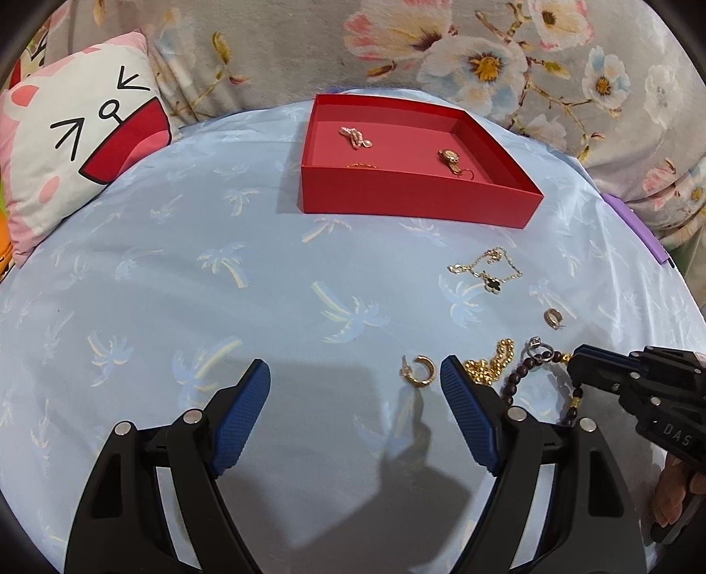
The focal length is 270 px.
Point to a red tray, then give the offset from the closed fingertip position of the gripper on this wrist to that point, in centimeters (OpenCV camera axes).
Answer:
[415, 199], offset (5.5, -11.1, 9.4)

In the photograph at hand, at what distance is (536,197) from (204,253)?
1.015ft

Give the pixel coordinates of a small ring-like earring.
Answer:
(554,318)

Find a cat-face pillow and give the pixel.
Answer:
[75,146]

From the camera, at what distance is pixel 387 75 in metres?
0.378

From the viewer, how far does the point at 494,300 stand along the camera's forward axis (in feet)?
0.591

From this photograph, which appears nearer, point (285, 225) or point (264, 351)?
point (264, 351)

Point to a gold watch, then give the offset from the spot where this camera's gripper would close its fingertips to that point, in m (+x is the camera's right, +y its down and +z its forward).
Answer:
(450, 159), offset (0.125, -0.197, 0.175)

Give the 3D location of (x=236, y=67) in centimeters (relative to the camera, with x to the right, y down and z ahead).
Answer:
(-20.9, -39.0, 33.2)

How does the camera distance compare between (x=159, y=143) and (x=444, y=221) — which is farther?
(x=159, y=143)

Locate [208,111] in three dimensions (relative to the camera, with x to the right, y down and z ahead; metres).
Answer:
(-0.286, -0.345, 0.397)

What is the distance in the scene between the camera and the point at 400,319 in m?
0.163

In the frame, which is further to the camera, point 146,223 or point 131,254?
point 146,223

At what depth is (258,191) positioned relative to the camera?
0.836ft

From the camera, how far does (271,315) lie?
156 mm

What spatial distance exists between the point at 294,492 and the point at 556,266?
28.9cm

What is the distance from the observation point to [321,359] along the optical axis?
0.460ft

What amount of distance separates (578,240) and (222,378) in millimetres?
403

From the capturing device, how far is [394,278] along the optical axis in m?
0.187

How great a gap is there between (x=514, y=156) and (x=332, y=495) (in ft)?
1.654

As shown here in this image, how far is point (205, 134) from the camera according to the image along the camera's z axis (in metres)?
0.307
